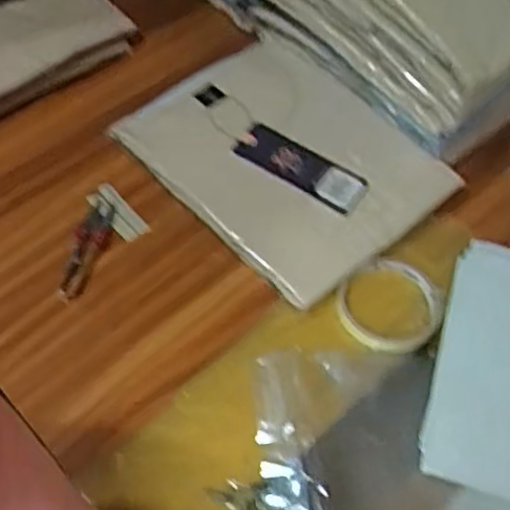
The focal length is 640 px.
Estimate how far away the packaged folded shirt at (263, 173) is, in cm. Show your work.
Opposite edges: (196, 74), (385, 249)
True size ≈ 23.5 cm
Size in pixels = √((385 − 196)² + (249 − 74)²) = 258 px
Depth = focal length × true size / size in pixels = 640 × 23.5 / 258 = 58.3 cm
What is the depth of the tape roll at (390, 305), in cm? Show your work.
Opposite edges: (335, 304), (444, 304)
True size ≈ 9.1 cm
Size in pixels = 444 − 335 = 109 px
Depth = focal length × true size / size in pixels = 640 × 9.1 / 109 = 53.4 cm
